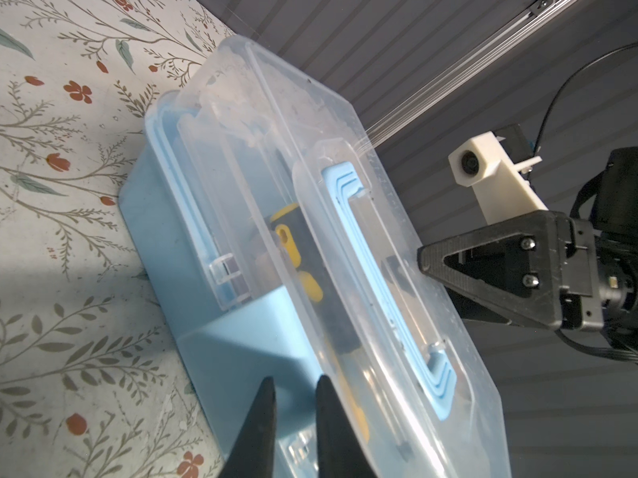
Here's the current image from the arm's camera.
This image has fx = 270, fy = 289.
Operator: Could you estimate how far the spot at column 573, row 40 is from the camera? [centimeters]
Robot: approx. 56.9cm
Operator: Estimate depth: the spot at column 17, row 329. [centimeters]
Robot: approx. 11.0cm
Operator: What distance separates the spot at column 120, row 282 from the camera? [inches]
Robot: approx. 5.9in
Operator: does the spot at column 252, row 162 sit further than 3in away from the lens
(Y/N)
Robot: Y
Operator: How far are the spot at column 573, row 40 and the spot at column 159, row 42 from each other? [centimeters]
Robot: approx. 74.4cm
